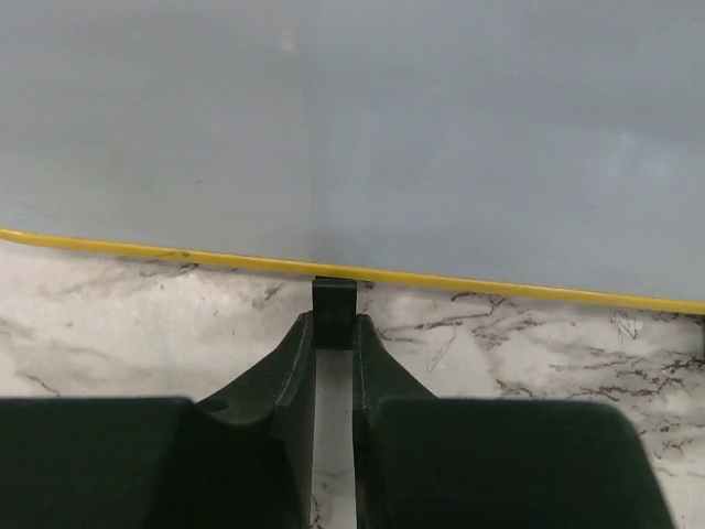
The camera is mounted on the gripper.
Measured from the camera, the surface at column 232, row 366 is 154 millimetres away.
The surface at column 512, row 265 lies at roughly 157 millimetres from the camera.
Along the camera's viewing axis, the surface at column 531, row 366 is 156 millimetres out.
